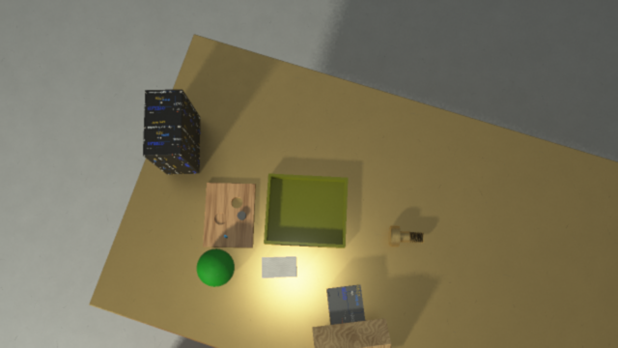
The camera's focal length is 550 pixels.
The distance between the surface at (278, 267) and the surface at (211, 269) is 115mm.
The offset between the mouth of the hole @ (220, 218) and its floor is 3mm.
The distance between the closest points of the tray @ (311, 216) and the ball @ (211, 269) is 61mm.
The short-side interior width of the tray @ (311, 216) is 118mm.
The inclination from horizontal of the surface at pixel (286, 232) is 0 degrees.
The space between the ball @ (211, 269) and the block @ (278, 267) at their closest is 49mm.
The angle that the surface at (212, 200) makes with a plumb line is 90 degrees.
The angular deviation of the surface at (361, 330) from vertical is 58 degrees.
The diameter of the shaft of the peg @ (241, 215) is 16mm.
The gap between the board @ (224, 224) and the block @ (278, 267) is 27mm.
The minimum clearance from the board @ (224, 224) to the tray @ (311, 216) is 21mm.
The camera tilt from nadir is 11 degrees.
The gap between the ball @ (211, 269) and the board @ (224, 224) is 12mm.
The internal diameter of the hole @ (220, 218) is 23mm.
